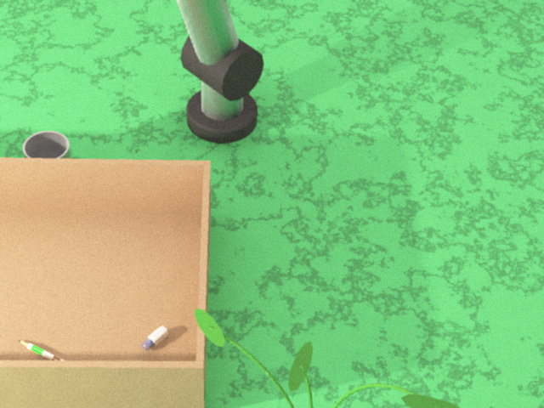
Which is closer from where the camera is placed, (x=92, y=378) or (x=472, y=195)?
(x=92, y=378)

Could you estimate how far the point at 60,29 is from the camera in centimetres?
198.7

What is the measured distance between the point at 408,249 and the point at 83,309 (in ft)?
1.775

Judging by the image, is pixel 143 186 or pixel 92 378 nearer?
pixel 92 378

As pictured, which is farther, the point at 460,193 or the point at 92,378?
the point at 460,193

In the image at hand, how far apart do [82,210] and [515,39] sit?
3.255 feet

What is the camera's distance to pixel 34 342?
144.6cm

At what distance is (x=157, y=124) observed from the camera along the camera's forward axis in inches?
70.77

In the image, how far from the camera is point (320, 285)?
154.9cm

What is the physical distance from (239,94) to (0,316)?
56.3cm

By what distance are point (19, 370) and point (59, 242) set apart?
1.115 ft

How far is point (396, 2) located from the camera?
210.2cm

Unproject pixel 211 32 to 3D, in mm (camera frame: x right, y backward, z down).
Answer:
(-101, -1589, -283)

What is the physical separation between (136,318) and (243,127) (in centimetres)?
44.4

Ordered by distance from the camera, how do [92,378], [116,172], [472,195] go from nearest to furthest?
[92,378] < [116,172] < [472,195]

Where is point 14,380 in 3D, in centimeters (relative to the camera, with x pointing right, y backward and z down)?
(-34.8, -130.1, 23.9)

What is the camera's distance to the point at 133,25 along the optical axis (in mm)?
2005

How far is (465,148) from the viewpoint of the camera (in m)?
1.786

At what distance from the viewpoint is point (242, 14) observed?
204.7cm

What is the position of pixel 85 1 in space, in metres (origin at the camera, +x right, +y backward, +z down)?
(-0.400, -2.058, -0.434)

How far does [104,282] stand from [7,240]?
0.189 meters

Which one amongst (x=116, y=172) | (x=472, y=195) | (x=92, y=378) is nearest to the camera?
(x=92, y=378)

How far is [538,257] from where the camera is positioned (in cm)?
160.7
